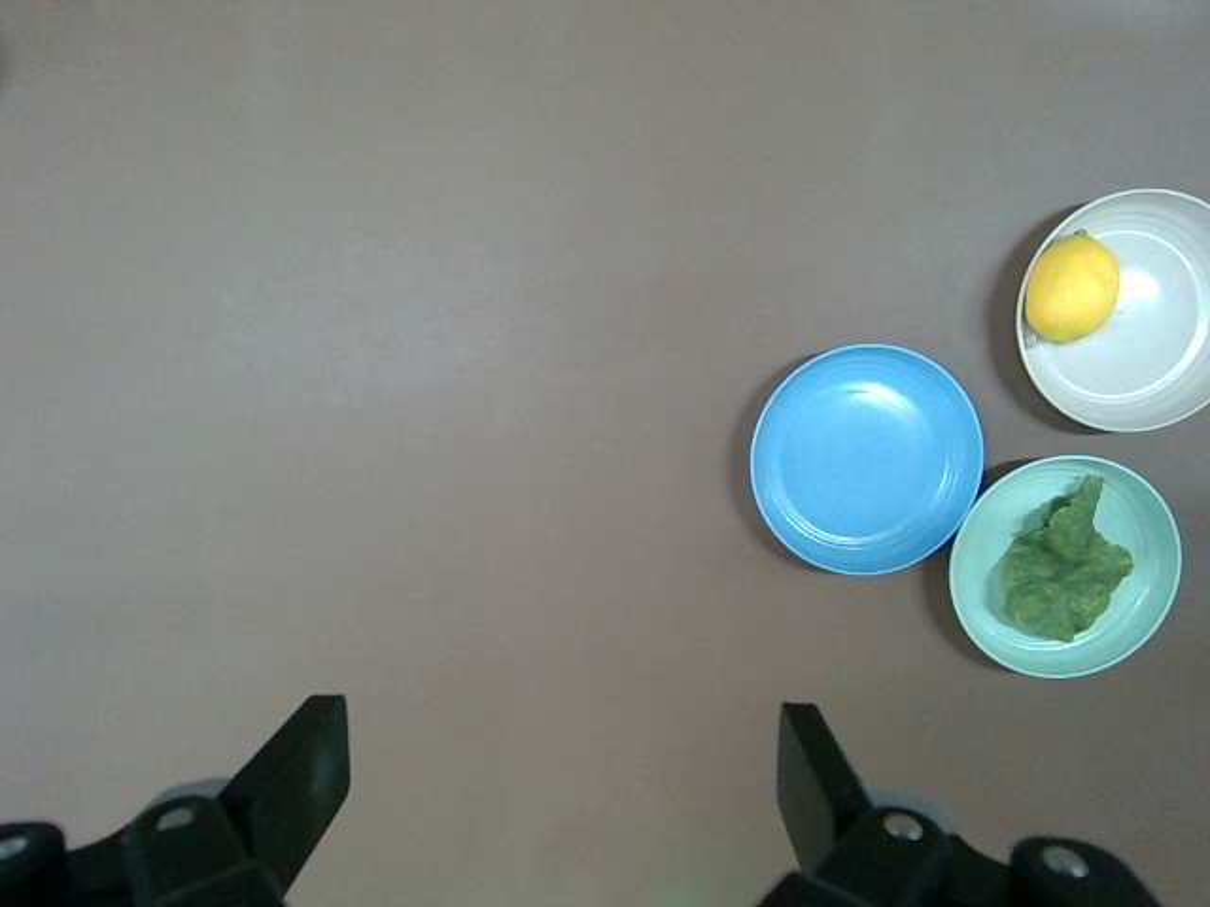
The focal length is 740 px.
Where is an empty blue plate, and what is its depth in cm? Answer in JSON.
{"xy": [868, 458], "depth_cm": 63.6}
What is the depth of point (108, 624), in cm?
68.0
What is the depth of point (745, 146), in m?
0.614
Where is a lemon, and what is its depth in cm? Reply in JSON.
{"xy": [1072, 288], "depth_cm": 56.2}
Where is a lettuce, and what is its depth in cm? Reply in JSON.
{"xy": [1065, 569], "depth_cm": 63.6}
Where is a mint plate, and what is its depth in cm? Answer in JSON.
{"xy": [1150, 507], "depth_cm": 61.9}
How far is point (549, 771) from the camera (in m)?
0.687
